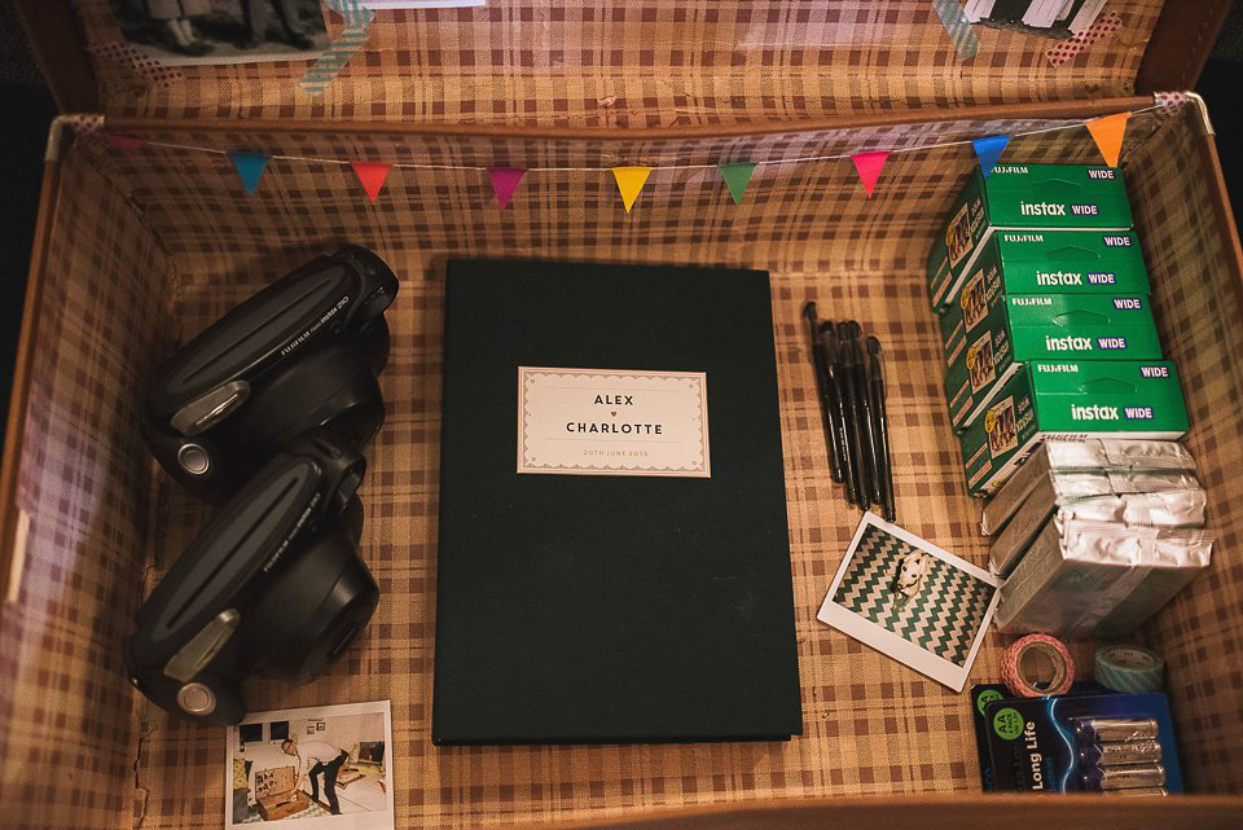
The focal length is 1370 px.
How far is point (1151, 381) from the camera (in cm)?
86.1
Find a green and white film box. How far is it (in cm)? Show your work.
Location: (1070, 412)
Edge pixels: (961, 446), (1176, 381)
Size in pixels = √((1176 - 961)² + (446 - 381)²) = 225 px
True size ≈ 14.0 cm
Distance from the camera = focal length × true size / size in pixels = 1370 × 14.0 / 225 = 85.2 cm
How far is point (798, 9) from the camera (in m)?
0.88
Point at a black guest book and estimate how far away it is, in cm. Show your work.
Location: (611, 509)
Edge pixels: (596, 264), (623, 738)
Size in pixels = √((623 - 596)² + (738 - 264)²) = 475 px
True size ≈ 30.3 cm
Distance from the camera = focal length × true size / size in pixels = 1370 × 30.3 / 475 = 87.4 cm
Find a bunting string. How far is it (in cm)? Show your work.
Location: (610, 167)
Edge pixels: (121, 136), (1154, 105)
Size in pixels = √((1154 - 121)² + (136 - 105)²) = 1033 px
True size ≈ 68.5 cm
Distance from the camera = focal length × true size / size in pixels = 1370 × 68.5 / 1033 = 90.8 cm
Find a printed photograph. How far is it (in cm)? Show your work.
Location: (910, 601)
Edge pixels: (844, 557), (978, 645)
Size in pixels = √((978 - 844)² + (645 - 557)²) = 160 px
True size ≈ 10.4 cm
Distance from the camera = focal length × true size / size in pixels = 1370 × 10.4 / 160 = 89.0 cm
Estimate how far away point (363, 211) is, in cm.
91.5
